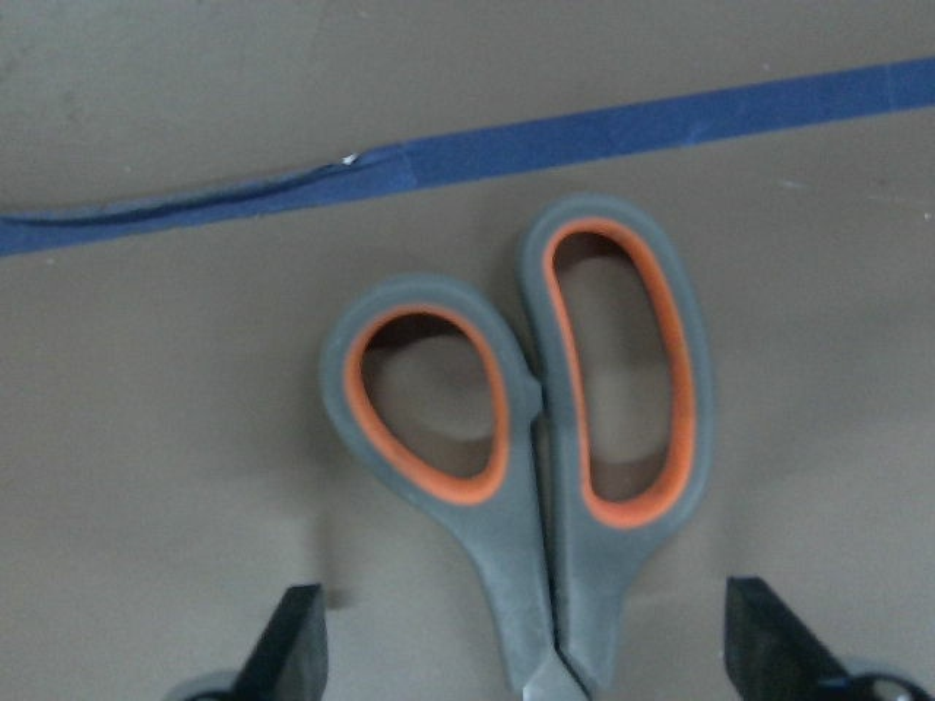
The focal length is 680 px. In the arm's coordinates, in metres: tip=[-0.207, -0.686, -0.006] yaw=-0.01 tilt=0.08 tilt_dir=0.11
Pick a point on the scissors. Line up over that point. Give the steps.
Scissors: pixel (557, 605)
Going straight down, the gripper lands at: (521, 597)
Offset right in the picture: about 0.006 m
Offset up in the picture: about 0.004 m
Picture right, in the arm's axes = (cos(yaw), sin(yaw)) = (cos(-0.01), sin(-0.01)) = (1.000, -0.010)
Picture up, in the arm's axes = (-sin(yaw), cos(yaw)) = (0.010, 1.000)
Move = offset right * picture right + offset up * picture up = 0.006 * (1.000, -0.010) + 0.004 * (0.010, 1.000) = (0.006, 0.004) m
Goal = tip + move = (-0.207, -0.686) + (0.006, 0.004) = (-0.201, -0.682) m
Length of the move = sqrt(0.006^2 + 0.004^2) = 0.007 m
Lined up to begin with (within 0.02 m)? 0.007 < 0.02, so yes
